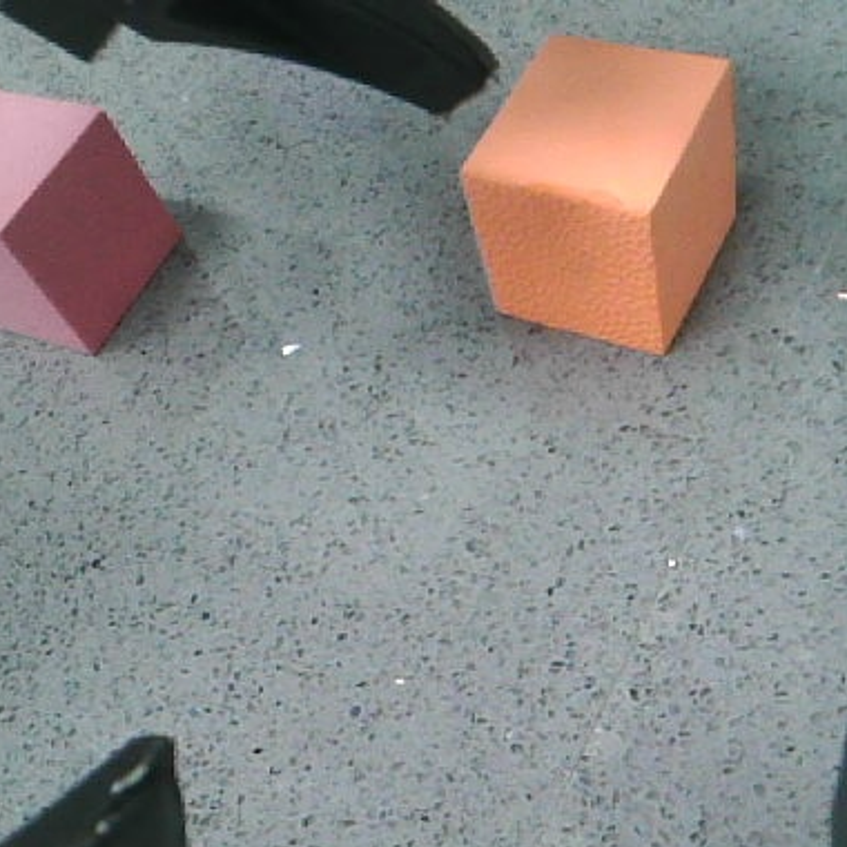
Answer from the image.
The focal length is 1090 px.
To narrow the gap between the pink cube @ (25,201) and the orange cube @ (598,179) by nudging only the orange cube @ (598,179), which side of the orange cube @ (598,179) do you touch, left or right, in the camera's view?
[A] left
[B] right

[B]

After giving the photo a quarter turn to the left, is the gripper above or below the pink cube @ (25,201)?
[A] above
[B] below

[A]

